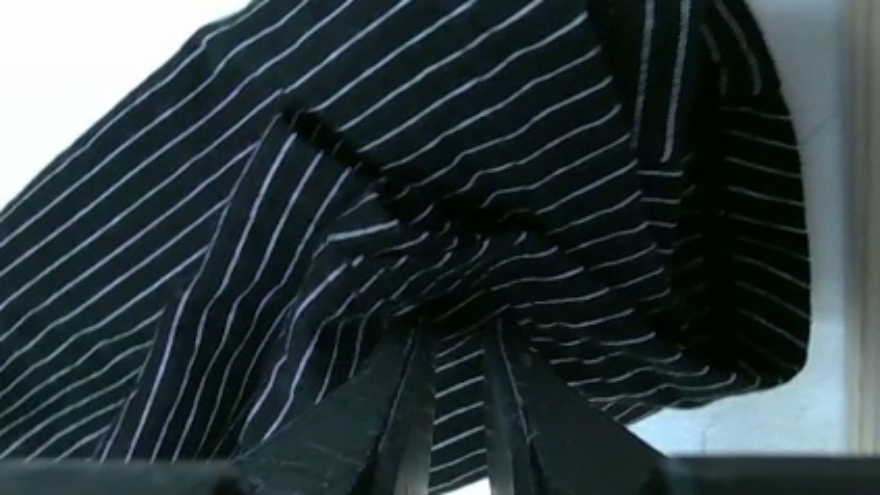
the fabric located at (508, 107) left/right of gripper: Right.
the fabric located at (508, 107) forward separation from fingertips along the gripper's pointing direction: 20 millimetres.
